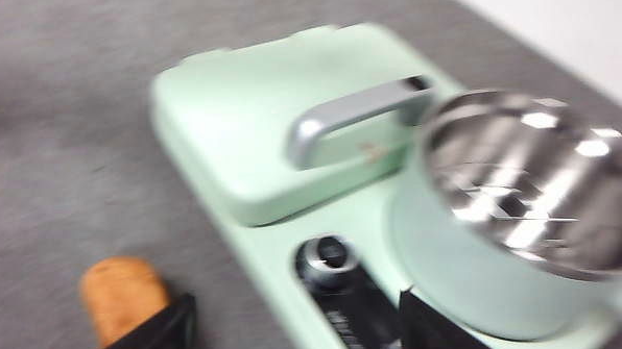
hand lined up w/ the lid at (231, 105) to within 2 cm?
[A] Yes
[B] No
[B]
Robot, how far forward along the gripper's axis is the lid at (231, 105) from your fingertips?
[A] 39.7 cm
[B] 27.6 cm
[B]
